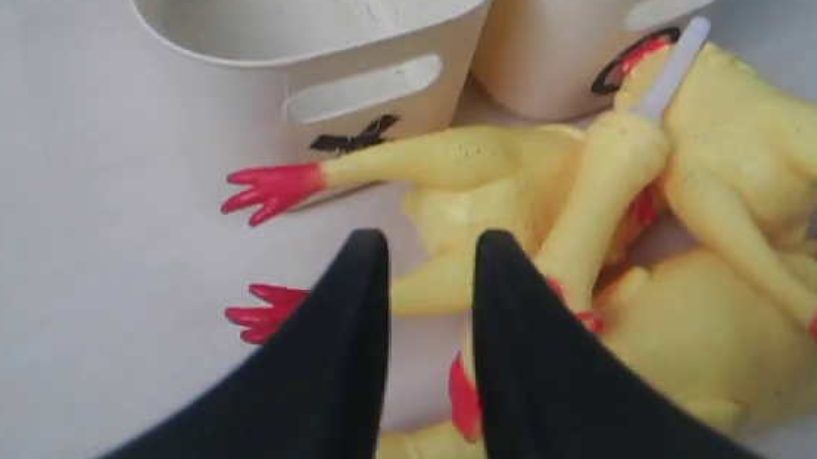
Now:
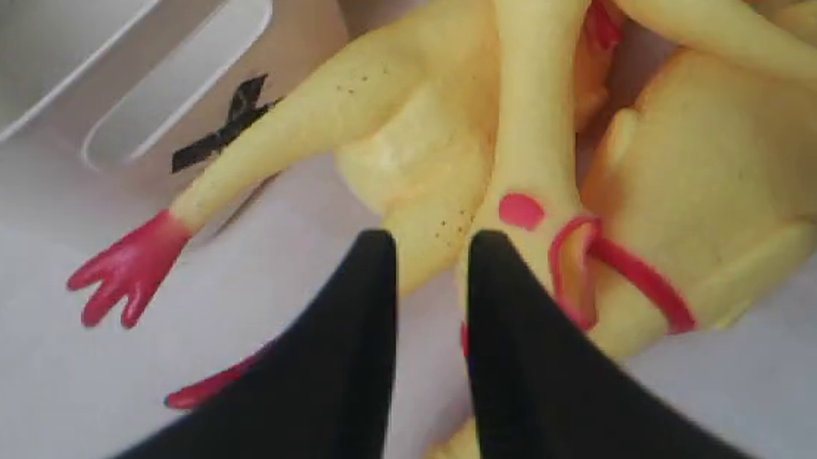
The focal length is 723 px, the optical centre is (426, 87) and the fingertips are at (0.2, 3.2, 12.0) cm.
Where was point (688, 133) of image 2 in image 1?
[682, 302]
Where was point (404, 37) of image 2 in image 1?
[512, 140]
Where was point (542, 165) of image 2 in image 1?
[576, 268]
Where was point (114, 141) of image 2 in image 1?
[301, 106]
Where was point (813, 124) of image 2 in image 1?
[772, 338]
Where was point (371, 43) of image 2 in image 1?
[491, 132]
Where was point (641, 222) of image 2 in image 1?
[622, 346]
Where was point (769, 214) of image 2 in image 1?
[714, 384]
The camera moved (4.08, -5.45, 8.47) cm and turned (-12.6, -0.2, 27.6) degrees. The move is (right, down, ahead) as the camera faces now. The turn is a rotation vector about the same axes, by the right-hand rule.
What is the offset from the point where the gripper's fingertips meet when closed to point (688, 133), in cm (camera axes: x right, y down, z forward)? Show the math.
In image 1: (682, 302)
Lens distortion: small
Without the rotation = (682, 302) rotated by (12.6, 0.2, -27.6) degrees = (711, 4)
Shift in y = 4 − 133 = -129 px
Pixels from centre = 4 − 87 = -83 px
Depth = (focal length × move down − pixels from centre × move ahead) / shift = (723 × (-5.45) − (-83) × 8.47) / (-129) = (-3940.35 − (-703.01)) / (-129) = -3237.34 / (-129) = 25.1 cm
Right of the camera = (x − centre x) × depth / focal length = (688 − 426) × 25.1 / 723 = 9.1 cm
Down from the camera = (y − centre y) × depth / focal length = (133 − 87) × 25.1 / 723 = 1.6 cm
From the fingertips = (right, down, depth) − fingertips = (9.1, 1.6, 25.1) − (0.2, 3.2, 12.0) = (8.9, -1.6, 13.1) cm
If I closed now, would that point be between the fingertips? no
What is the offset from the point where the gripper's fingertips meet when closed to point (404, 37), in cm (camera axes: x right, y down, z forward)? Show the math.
In image 1: (512, 140)
Lens distortion: small
Without the rotation = (512, 140) rotated by (12.6, 0.2, -27.6) degrees = (493, -61)
Shift in y = -61 − 37 = -98 px
Pixels from centre = -61 − 87 = -148 px
Depth = (focal length × move down − pixels from centre × move ahead) / shift = (723 × (-5.45) − (-148) × 8.47) / (-98) = (-3940.35 − (-1253.56)) / (-98) = -2686.79 / (-98) = 27.4 cm
Right of the camera = (x − centre x) × depth / focal length = (404 − 426) × 27.4 / 723 = -0.8 cm
Down from the camera = (y − centre y) × depth / focal length = (37 − 87) × 27.4 / 723 = -1.9 cm
From the fingertips = (right, down, depth) − fingertips = (-0.8, -1.9, 27.4) − (0.2, 3.2, 12.0) = (-1.0, -5.1, 15.4) cm
If I closed now, would that point be between the fingertips? no
